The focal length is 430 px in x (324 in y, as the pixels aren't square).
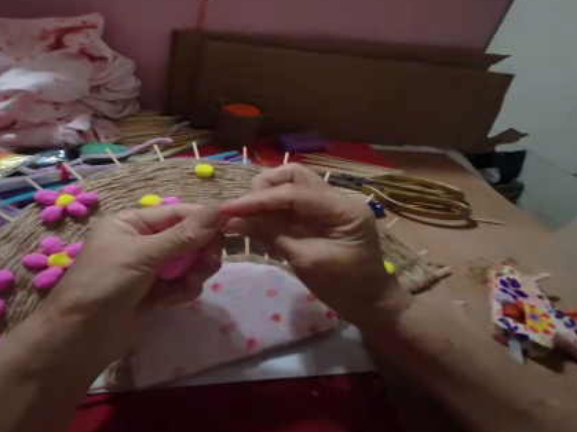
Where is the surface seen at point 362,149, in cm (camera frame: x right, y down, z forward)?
(10.6, -12.8, 63.5)

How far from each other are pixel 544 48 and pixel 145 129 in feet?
5.44

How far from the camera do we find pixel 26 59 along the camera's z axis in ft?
1.32

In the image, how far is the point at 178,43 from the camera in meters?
0.52

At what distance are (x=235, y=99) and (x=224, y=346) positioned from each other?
384 mm

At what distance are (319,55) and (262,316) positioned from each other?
461 mm

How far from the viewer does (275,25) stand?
1.731 ft

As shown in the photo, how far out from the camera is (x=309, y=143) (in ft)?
1.97

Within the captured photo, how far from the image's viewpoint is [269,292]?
0.35m

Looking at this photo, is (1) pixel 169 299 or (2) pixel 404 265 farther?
(2) pixel 404 265

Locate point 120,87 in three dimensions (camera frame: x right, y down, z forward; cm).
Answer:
(-21.8, -21.9, 50.7)

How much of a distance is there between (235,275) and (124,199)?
0.381 ft

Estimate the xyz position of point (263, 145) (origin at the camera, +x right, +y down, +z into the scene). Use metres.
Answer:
(-0.034, -0.129, 0.597)

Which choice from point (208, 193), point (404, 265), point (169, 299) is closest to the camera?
point (169, 299)

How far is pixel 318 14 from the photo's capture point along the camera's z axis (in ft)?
1.74

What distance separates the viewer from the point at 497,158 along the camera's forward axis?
1897 millimetres

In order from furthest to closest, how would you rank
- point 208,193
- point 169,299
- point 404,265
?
point 404,265 → point 208,193 → point 169,299

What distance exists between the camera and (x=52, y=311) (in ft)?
0.70

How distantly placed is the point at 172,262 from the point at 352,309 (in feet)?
0.34

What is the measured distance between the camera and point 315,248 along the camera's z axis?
0.852ft

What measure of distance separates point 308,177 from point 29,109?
36.9cm
